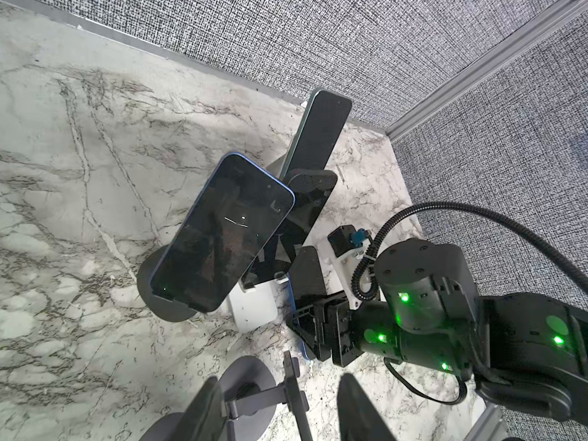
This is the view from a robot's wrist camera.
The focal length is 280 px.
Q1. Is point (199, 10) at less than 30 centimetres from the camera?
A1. No.

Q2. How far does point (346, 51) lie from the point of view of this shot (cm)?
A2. 58.9 centimetres.

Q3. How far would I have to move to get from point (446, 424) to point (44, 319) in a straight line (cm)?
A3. 67.5 centimetres.

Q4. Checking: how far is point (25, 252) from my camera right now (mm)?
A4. 238 millimetres.

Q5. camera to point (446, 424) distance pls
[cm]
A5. 54.1 centimetres.

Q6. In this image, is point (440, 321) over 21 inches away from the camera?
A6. No.

